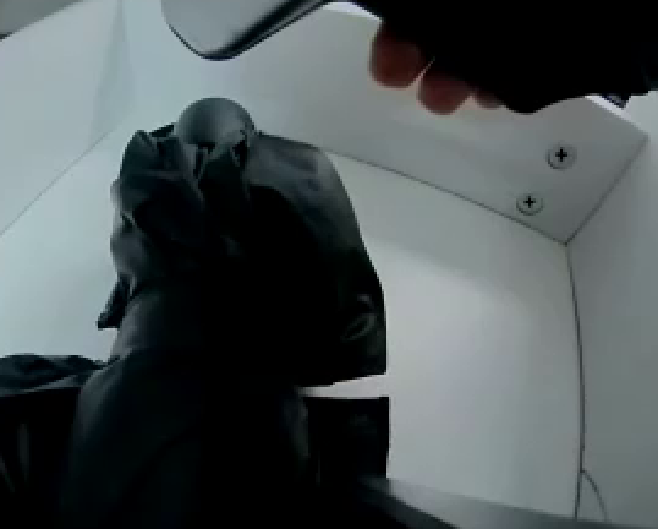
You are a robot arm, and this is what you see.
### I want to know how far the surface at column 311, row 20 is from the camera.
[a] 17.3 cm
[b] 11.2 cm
[a] 17.3 cm

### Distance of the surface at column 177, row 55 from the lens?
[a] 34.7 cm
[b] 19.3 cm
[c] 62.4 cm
[b] 19.3 cm

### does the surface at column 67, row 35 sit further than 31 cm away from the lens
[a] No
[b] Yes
[a] No

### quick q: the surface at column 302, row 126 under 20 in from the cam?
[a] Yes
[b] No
[a] Yes

